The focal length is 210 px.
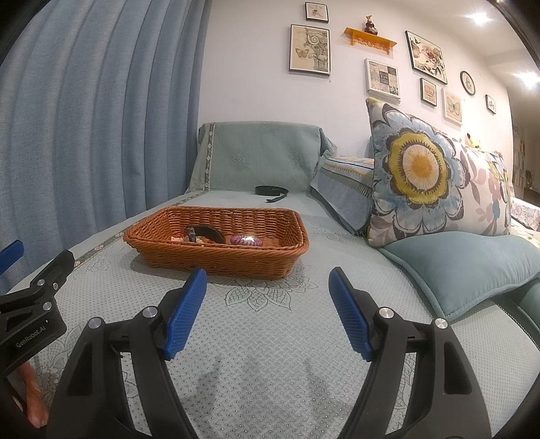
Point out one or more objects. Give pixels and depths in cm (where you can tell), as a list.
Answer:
- dark curved hair clip [206, 233]: 34.3 cm
- brown wicker basket [216, 260]: 27.8 cm
- teal cushion [466, 266]
- purple spiral hair tie [246, 240]
- black band [272, 191]
- floral cushion [422, 175]: 36.7 cm

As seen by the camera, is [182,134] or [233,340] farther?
[182,134]

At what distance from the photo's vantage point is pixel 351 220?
58.8cm

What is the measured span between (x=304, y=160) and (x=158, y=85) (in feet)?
3.04

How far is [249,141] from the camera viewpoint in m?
1.22

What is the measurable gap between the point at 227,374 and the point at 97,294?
0.22 m

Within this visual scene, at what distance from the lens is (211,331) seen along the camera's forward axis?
193mm

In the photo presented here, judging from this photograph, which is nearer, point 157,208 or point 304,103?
point 157,208

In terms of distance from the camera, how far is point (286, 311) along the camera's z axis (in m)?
0.23

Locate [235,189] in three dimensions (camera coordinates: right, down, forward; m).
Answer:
(-0.202, -0.175, 1.223)

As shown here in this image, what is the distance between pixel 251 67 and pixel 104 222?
136.0cm

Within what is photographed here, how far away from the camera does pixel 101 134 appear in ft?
1.70

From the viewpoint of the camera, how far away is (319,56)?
1149mm

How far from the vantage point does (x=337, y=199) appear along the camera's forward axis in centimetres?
75.8

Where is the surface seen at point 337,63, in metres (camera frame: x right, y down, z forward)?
(0.506, -1.167, 1.173)

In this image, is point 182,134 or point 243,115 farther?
point 243,115

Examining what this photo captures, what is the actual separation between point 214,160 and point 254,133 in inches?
11.89

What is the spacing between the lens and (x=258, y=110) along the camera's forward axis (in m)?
1.31
